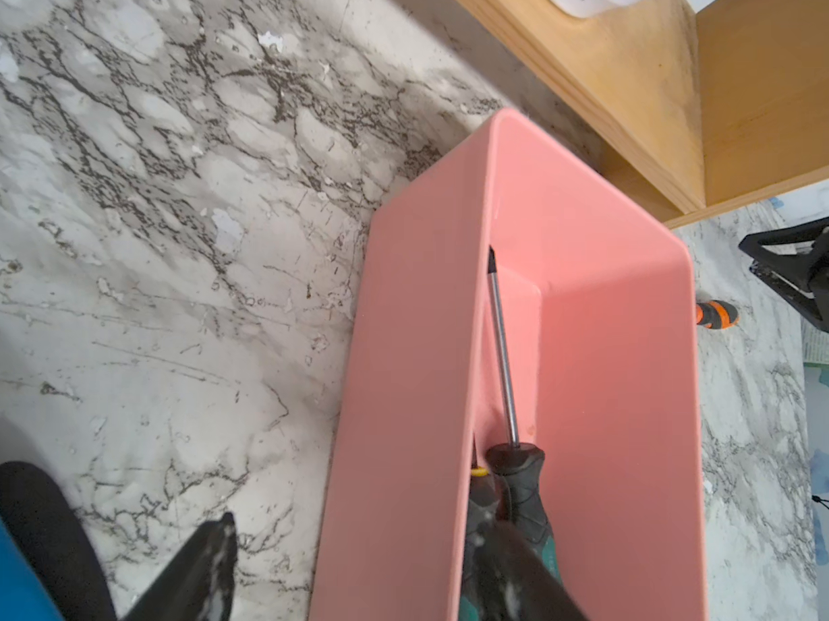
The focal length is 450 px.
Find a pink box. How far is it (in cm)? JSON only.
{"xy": [597, 280], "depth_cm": 25.6}
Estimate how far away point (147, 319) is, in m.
0.167
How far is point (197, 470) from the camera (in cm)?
17.0
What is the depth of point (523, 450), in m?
0.232
